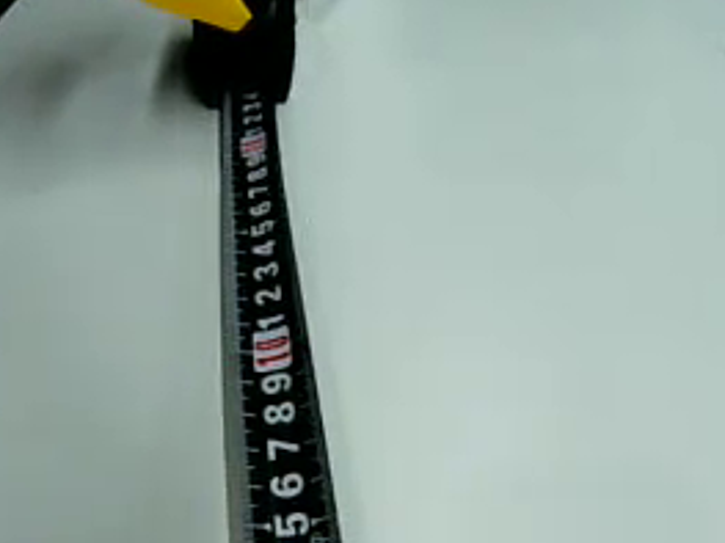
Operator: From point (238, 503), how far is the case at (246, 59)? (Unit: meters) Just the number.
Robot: 0.185
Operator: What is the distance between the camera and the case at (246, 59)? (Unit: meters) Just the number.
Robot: 0.240
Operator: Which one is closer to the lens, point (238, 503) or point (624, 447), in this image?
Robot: point (238, 503)
